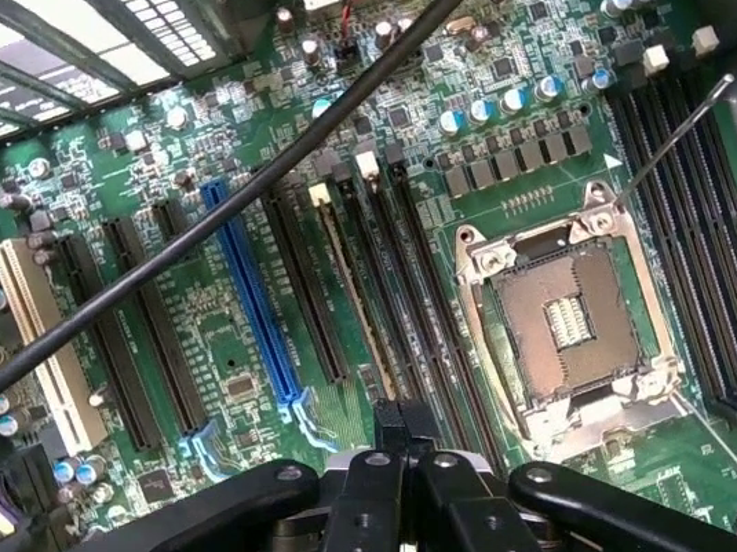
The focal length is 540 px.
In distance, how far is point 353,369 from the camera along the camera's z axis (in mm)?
224

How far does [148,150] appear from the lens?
8.40 inches

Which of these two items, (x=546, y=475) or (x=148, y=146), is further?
(x=148, y=146)

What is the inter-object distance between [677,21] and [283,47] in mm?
160

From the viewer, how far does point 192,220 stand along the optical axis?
0.217 metres

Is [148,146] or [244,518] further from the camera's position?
[148,146]

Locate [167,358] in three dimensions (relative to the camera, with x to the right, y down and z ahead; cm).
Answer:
(-7.9, 3.2, 21.2)

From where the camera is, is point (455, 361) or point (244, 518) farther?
point (455, 361)

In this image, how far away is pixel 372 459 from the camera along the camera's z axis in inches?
4.43

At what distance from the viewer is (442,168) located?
0.218 metres

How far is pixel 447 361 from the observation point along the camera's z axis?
0.734ft

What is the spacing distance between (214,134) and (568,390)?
17.8cm

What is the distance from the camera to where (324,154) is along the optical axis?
21.1 cm

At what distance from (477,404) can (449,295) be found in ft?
0.150

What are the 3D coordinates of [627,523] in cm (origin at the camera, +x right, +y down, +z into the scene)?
(4.2, 4.0, 8.9)

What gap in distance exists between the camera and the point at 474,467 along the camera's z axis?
0.372 ft

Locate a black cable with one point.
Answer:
[266, 179]

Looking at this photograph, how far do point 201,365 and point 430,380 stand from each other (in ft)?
0.307
